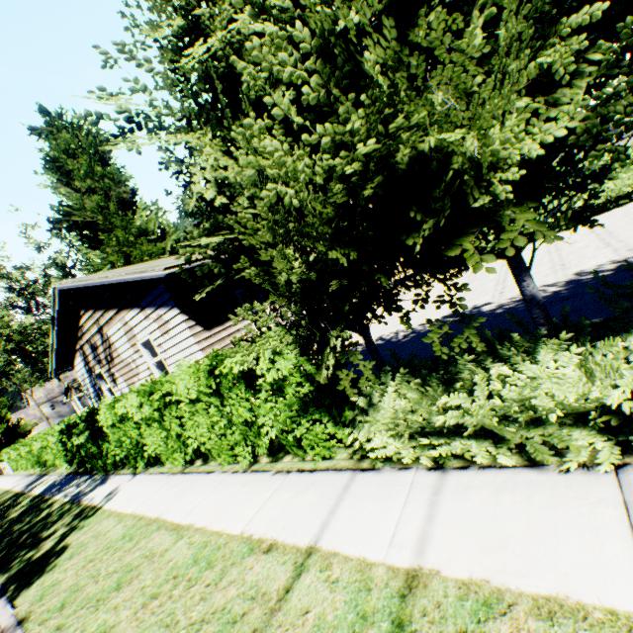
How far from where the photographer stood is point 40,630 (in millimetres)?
4324

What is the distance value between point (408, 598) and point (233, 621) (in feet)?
5.71

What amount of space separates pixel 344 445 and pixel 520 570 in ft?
10.3

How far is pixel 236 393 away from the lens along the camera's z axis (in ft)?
17.6

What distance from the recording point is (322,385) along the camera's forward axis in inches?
192

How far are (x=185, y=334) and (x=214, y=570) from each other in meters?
6.19

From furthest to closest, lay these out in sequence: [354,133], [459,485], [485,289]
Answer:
[485,289] > [459,485] > [354,133]

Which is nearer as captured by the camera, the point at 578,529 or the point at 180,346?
the point at 578,529

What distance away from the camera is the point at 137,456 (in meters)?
9.12

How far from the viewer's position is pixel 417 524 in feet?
9.87

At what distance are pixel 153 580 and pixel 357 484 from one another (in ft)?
9.77

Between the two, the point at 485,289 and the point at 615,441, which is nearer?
the point at 615,441

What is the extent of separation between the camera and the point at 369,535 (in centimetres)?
316

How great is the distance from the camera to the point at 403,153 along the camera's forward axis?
2.39 meters

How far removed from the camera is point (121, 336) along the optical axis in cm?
1103

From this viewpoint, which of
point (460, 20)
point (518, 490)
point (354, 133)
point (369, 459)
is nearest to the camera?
point (460, 20)

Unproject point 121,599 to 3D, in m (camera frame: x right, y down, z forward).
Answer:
(-2.53, 3.67, 4.09)

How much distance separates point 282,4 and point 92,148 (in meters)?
24.8

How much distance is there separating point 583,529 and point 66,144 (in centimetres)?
2704

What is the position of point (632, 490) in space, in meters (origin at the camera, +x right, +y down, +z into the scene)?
(2.38, 1.31, 2.38)

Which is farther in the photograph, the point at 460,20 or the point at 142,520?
the point at 142,520

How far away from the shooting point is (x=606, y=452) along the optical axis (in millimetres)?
2646

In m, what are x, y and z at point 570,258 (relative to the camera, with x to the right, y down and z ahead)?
(6.99, -1.60, 8.73)
